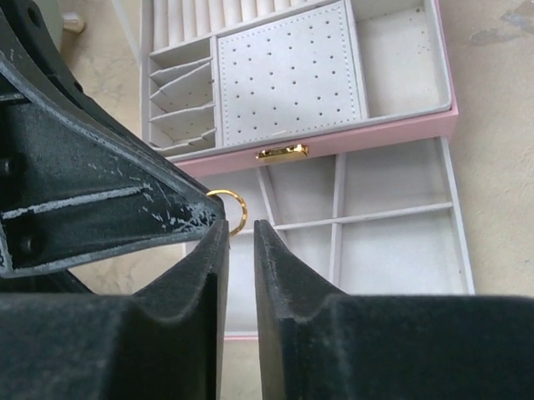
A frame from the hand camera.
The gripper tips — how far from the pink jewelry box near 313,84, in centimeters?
Something like 16 cm.
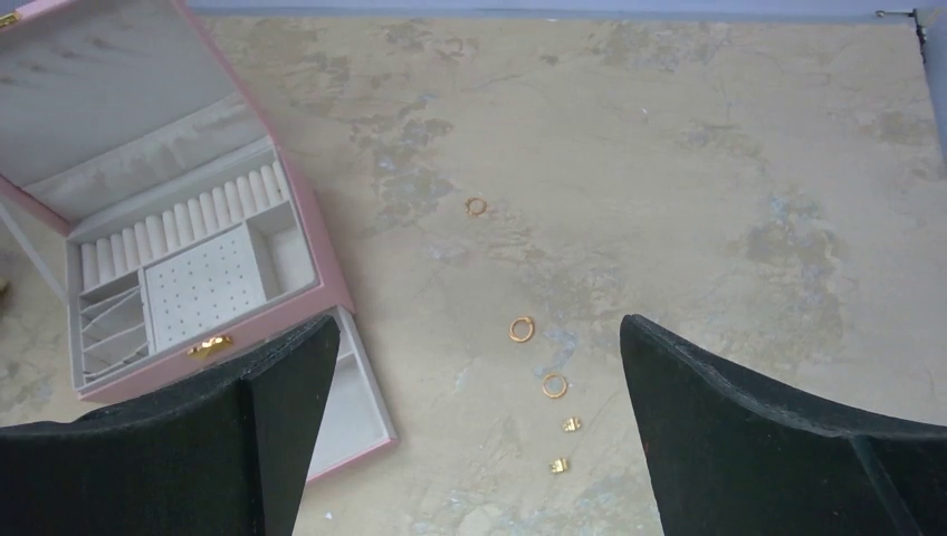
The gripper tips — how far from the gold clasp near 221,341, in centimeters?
Something like 35 cm.
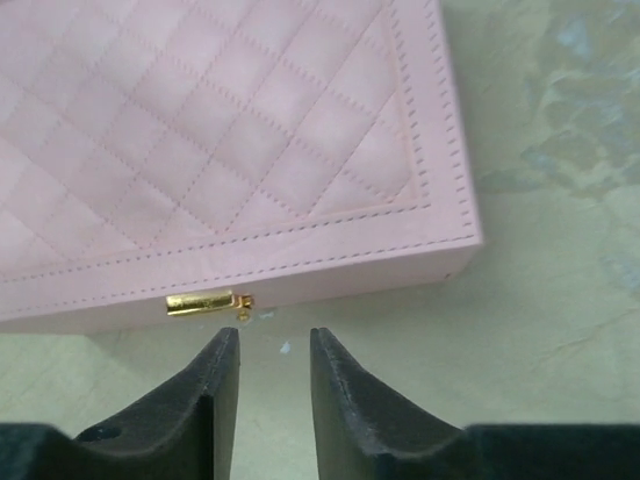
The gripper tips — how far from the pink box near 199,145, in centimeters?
Something like 9 cm.
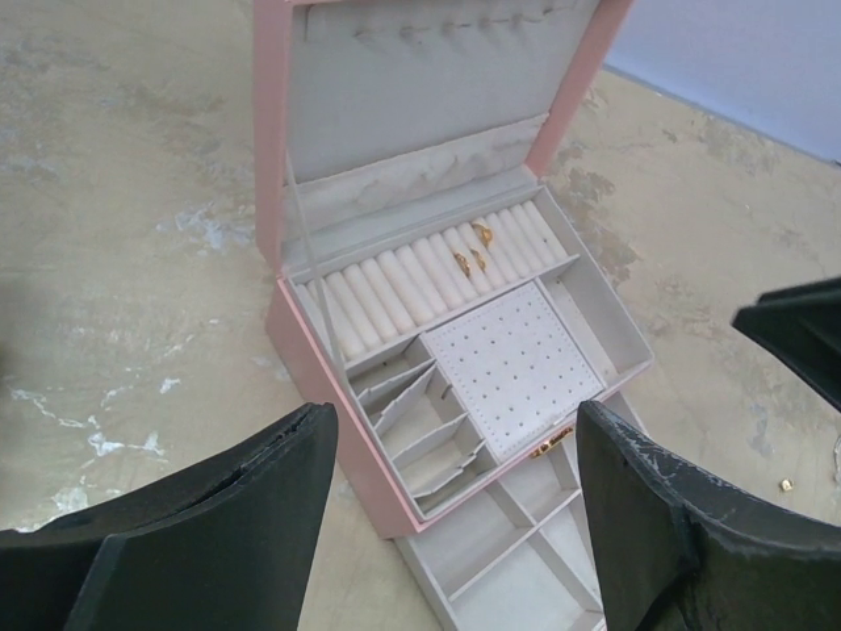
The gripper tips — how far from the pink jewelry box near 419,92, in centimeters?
Something like 23 cm.
